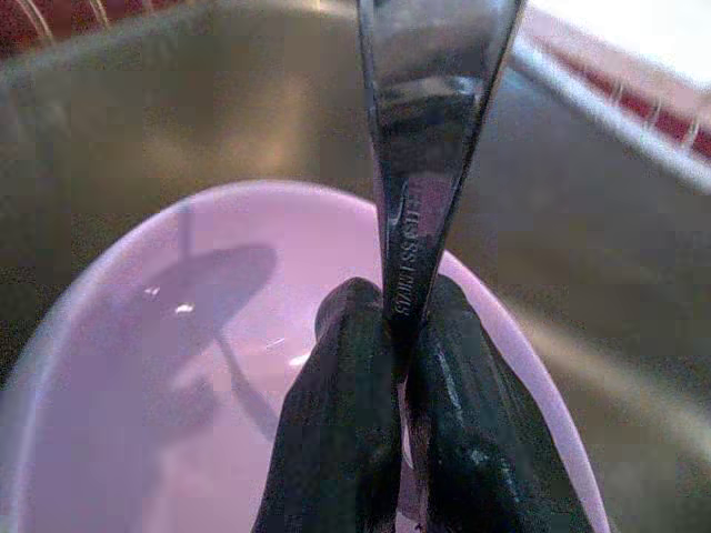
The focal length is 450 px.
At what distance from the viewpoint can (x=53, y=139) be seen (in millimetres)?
133

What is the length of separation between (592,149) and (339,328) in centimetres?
18.0

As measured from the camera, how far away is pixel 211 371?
5.69 inches

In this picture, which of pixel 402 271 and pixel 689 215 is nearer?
pixel 402 271

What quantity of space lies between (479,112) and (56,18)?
12.8 cm

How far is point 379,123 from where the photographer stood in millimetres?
62

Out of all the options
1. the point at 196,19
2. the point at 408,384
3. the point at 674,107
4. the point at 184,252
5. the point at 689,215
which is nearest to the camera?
the point at 408,384

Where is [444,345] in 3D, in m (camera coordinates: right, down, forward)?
(0.014, 0.013, 0.069)

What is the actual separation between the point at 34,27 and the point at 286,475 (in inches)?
5.29

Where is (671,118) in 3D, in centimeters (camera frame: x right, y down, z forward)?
(15.7, -7.1, 21.9)

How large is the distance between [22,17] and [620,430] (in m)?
0.346

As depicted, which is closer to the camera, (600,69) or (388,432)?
(388,432)

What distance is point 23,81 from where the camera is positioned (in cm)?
12.0

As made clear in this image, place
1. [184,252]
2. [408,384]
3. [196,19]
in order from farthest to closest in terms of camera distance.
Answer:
[196,19] > [184,252] > [408,384]

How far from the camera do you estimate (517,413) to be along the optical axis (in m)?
0.060

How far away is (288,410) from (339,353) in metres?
0.011

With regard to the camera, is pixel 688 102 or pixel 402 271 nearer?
pixel 402 271

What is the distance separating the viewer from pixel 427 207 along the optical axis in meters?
0.064

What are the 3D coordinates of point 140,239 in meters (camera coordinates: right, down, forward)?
(-0.054, -0.006, 0.114)

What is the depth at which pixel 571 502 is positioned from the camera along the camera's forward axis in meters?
0.053

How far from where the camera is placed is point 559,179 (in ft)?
0.703

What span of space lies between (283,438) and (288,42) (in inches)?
7.22

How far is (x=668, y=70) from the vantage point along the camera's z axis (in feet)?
0.809
